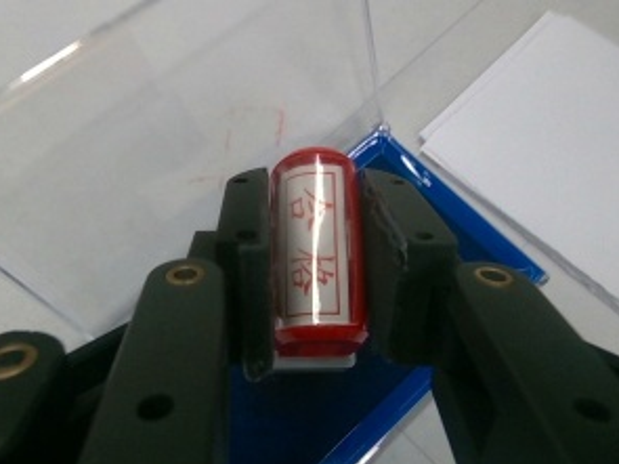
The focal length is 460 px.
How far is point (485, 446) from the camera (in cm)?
6.7
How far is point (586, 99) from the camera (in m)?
0.201
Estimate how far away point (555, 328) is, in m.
0.067
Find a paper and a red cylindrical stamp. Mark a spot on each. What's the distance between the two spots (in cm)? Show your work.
Paper: pixel (584, 141), depth ≈ 19.3 cm
Red cylindrical stamp: pixel (315, 211), depth ≈ 10.7 cm
Gap in the image plane ≈ 12.7 cm
Depth gap = 19.3 - 10.7 = 8.6 cm
Distance = sqrt(gap in the image plane^2 + depth gap^2) = sqrt(12.7^2 + 8.6^2) = 15.3 cm
